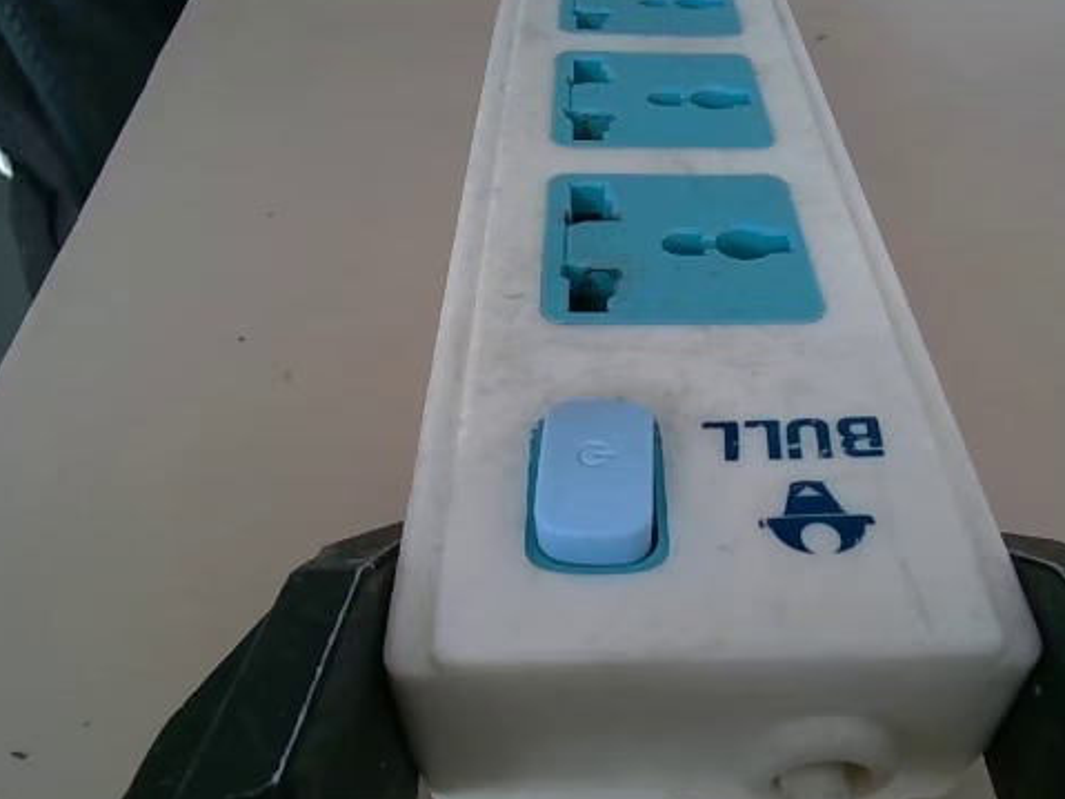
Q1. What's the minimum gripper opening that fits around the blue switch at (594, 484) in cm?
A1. 1.1 cm

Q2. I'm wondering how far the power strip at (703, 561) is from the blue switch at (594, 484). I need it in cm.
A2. 1.2 cm

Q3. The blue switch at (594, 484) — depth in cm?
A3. 7.7 cm

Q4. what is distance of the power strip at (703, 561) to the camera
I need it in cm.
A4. 7.6 cm

